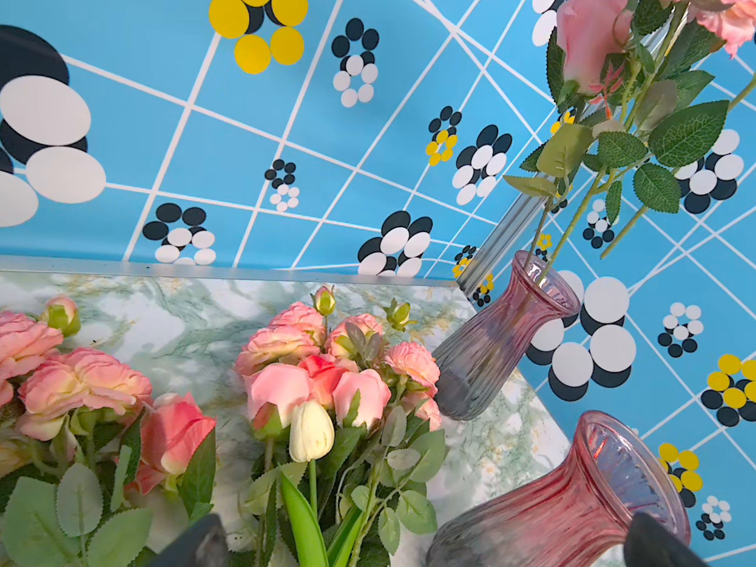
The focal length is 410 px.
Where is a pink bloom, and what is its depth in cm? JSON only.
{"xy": [367, 385], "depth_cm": 38.9}
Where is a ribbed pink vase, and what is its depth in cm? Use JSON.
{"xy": [509, 555], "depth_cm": 32.3}
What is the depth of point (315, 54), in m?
0.430
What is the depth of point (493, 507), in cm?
34.9
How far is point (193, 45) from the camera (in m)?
0.367
